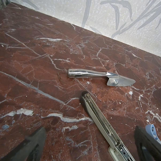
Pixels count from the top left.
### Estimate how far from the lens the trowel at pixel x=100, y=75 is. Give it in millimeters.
The trowel at pixel x=100, y=75 sits about 303 millimeters away.

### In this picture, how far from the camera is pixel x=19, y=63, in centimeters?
Close to 27.8 centimeters.

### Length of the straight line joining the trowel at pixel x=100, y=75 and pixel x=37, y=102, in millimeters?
Best guess: 197 millimeters.

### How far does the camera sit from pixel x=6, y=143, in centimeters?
It's about 17.7 centimeters away.

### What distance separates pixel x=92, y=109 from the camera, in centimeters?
It's 23.0 centimeters away.

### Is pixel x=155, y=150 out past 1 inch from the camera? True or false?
True

